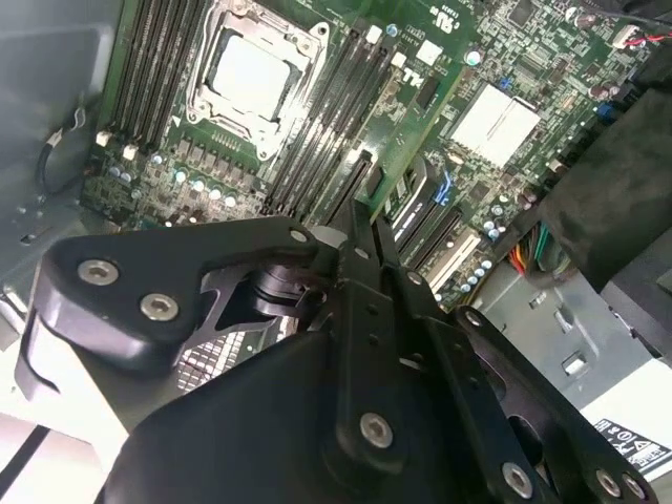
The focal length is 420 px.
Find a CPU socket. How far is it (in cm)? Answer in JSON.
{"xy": [257, 67], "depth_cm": 27.0}
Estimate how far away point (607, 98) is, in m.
0.269
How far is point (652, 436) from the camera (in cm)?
22.4
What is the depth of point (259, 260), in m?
0.102
